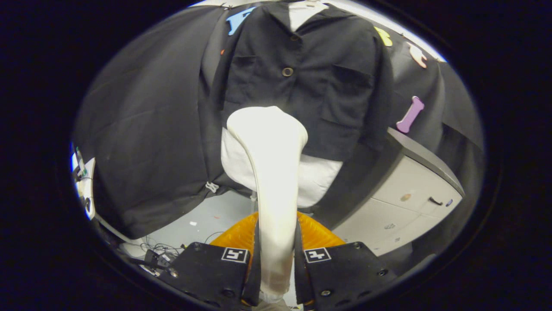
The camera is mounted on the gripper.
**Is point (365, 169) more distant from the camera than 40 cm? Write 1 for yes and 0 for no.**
0

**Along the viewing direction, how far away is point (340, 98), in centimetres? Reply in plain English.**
Point (340, 98) sits about 16.6 cm away.

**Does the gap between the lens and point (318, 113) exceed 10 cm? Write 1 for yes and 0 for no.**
1

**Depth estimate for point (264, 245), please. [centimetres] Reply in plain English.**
Approximately 8.7 cm.

